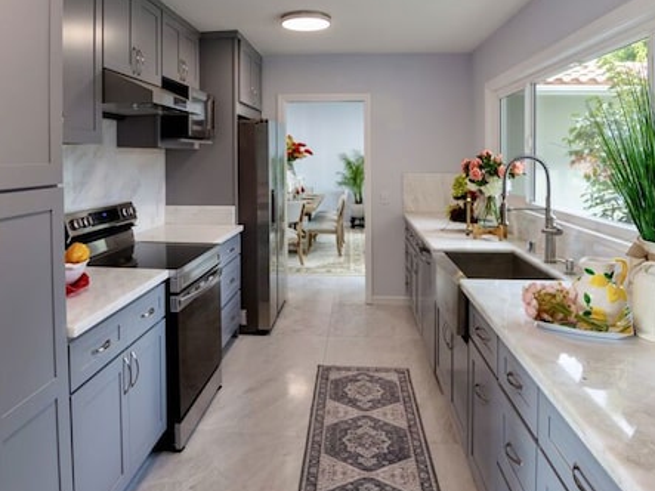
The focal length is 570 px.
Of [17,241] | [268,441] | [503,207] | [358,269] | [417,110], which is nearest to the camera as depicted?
[17,241]

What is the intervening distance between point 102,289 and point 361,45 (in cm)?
362

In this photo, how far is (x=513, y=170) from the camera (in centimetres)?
376

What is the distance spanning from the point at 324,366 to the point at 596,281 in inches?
97.4

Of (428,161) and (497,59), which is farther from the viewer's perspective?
(428,161)

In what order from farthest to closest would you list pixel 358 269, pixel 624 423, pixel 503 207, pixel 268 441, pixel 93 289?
1. pixel 358 269
2. pixel 503 207
3. pixel 268 441
4. pixel 93 289
5. pixel 624 423

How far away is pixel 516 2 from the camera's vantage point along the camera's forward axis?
374 centimetres

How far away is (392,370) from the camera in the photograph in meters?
3.84

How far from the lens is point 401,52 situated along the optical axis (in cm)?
542

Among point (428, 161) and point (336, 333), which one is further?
point (428, 161)

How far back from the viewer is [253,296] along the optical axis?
4638 millimetres

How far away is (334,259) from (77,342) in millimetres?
6665

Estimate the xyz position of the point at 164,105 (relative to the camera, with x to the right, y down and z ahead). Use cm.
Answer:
(-86, -74, 302)

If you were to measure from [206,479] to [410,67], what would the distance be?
4.27 m

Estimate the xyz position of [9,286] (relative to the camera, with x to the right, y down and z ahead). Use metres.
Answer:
(-0.80, 0.10, 1.44)

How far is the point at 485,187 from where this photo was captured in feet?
13.1

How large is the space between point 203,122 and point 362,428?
2405 mm

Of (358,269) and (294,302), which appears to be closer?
(294,302)

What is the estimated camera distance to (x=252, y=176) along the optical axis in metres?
4.57

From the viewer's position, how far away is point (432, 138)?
18.2ft

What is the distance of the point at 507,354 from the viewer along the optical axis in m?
1.80

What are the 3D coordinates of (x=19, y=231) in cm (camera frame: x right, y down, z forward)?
(-80, -4, 148)

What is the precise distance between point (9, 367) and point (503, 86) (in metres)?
4.06
